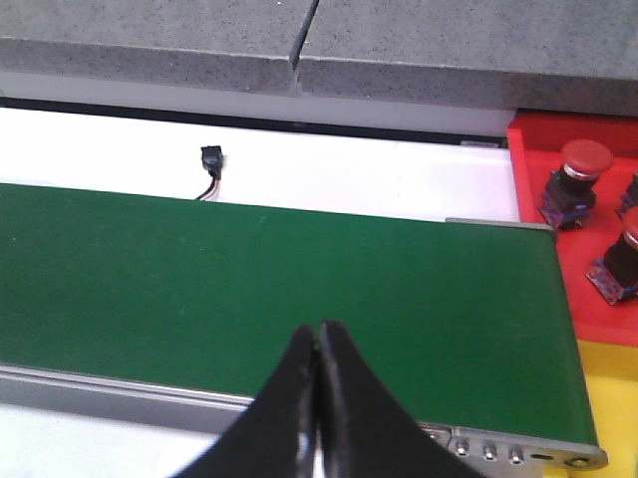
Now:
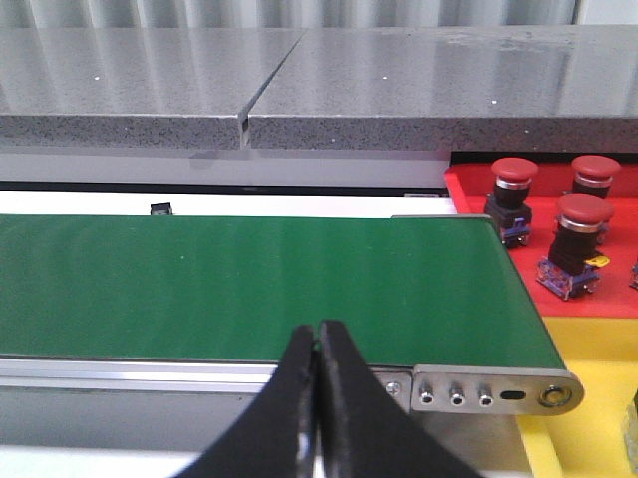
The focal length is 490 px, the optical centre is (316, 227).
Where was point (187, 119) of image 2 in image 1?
[235, 59]
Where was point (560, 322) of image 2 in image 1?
[600, 346]
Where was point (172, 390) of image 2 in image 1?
[238, 413]
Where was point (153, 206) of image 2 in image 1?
[203, 150]
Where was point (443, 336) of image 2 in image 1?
[484, 390]
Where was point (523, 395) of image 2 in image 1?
[551, 458]
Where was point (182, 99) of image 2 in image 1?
[228, 22]
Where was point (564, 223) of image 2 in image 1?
[627, 238]
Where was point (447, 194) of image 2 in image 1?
[507, 147]
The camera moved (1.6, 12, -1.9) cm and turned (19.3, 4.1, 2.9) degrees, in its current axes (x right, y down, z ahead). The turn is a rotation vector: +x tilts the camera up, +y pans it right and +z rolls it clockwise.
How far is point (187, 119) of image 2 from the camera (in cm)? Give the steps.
Same point in image 1: (235, 59)
Lens distortion: small
Without the rotation = (235, 59) rotated by (-19.3, -4.1, -2.9) degrees = (200, 234)
Disparity in y = 234 - 119 = 115 px
Pixels from centre = 234 - 227 = 7 px
Depth = (focal length × move down - pixels from centre × move ahead) / disparity = (490 × 12 - 7 × (-1.9)) / 115 = (5880 - (-13.3)) / 115 = 5893.3 / 115 = 51.2 cm
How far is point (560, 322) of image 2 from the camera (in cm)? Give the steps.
Same point in image 1: (600, 346)
Lens distortion: small
Without the rotation = (600, 346) rotated by (-19.3, -4.1, -2.9) degrees = (603, 518)
Disparity in y = 518 - 322 = 196 px
Pixels from centre = 518 - 227 = 291 px
Depth = (focal length × move down - pixels from centre × move ahead) / disparity = (490 × 12 - 291 × (-1.9)) / 196 = (5880 - (-552.9)) / 196 = 6432.9 / 196 = 32.8 cm
